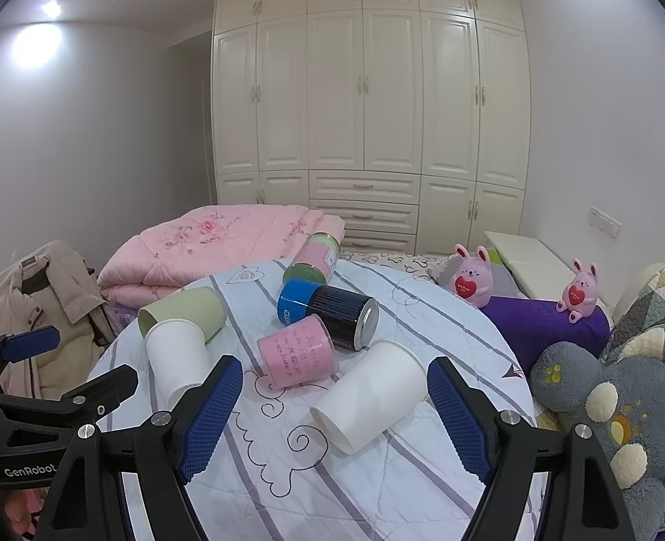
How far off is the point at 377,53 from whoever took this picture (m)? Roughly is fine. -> Looks like 1.51 metres.
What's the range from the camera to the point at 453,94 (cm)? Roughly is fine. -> Looks like 153 centimetres.
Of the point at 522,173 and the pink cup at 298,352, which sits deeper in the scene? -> The point at 522,173 is more distant.
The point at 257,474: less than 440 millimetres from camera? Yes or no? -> Yes
